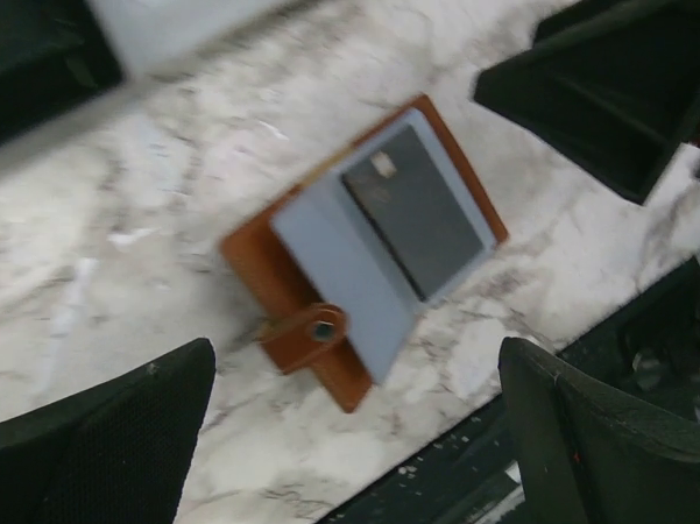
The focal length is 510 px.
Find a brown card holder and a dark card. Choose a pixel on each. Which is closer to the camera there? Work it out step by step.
Brown card holder: pixel (302, 334), depth ≈ 21.1 cm
Dark card: pixel (395, 183), depth ≈ 27.1 cm
Compare the depths: 21.1 < 27.1
Closer: brown card holder
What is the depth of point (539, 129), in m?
0.193
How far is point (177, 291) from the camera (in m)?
0.240
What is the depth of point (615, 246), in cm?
36.7
